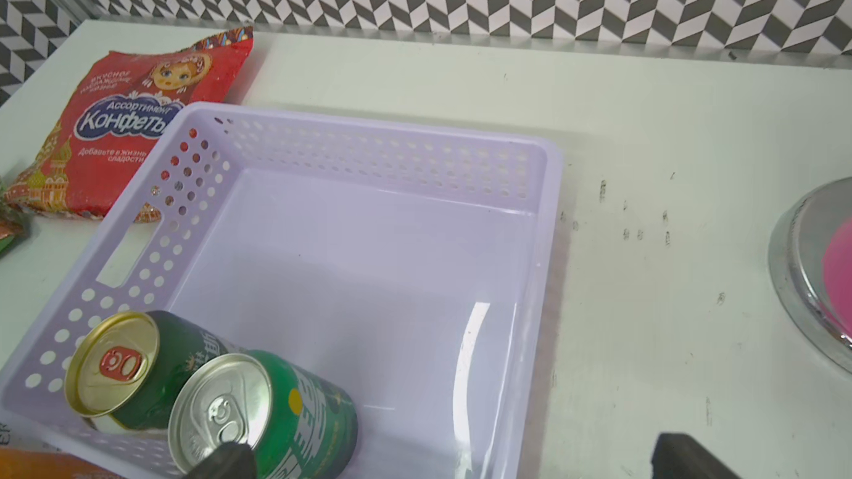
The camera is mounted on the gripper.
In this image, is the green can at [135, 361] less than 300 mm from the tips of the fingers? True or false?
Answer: true
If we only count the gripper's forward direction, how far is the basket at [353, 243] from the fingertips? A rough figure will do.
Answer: 257 mm ahead.
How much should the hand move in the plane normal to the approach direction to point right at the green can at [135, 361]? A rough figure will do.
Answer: It's 163 mm to the left and 83 mm down in the gripper's frame.
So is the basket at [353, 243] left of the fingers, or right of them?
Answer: That's left.
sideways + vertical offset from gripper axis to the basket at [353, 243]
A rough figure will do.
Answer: The in-plane displacement from the gripper axis to the basket at [353, 243] amounts to 66 mm to the left and 99 mm down.
